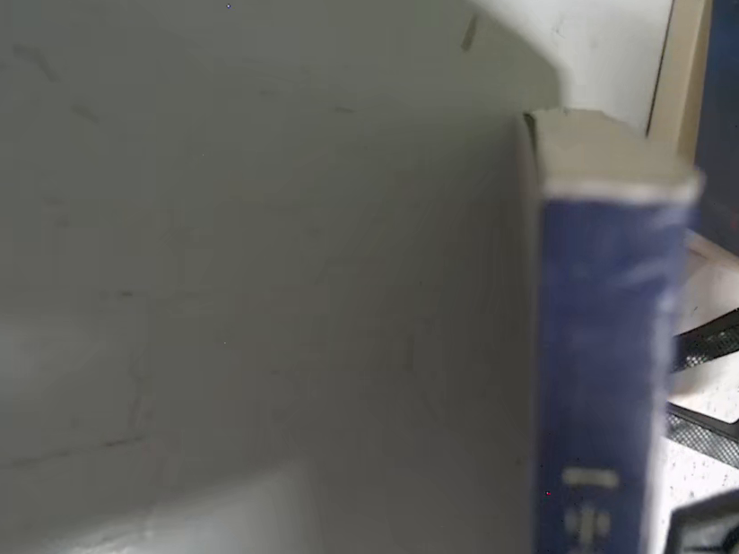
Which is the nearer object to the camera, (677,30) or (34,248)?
(34,248)

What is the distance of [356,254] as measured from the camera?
0.426 feet

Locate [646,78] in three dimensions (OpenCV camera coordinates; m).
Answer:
(0.083, -0.057, 0.175)

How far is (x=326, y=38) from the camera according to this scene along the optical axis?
0.399 feet

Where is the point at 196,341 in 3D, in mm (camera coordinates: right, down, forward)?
(-27, 11, 117)

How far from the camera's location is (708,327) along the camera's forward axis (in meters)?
0.17

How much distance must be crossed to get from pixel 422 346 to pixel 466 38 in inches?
2.53

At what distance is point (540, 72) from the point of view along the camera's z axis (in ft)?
0.49

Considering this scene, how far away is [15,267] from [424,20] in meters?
0.08

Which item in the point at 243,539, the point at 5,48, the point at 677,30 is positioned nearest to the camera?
the point at 5,48

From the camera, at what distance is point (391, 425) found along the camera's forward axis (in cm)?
14.0

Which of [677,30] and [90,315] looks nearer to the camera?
[90,315]

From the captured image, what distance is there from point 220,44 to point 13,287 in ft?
0.15

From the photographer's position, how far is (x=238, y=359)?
0.12 meters

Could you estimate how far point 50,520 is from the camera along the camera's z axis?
11.0cm

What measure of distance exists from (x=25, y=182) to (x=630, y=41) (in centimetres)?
14.5

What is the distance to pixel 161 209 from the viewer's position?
111mm

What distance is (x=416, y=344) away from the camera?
0.14 meters

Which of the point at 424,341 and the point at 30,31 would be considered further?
the point at 424,341

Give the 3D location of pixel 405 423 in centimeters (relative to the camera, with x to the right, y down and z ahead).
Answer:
(0.9, 3.2, 14.2)

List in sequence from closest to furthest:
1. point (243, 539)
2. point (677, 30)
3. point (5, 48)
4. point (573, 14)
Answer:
point (5, 48) → point (243, 539) → point (573, 14) → point (677, 30)

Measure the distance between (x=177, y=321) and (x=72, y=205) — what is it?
21mm
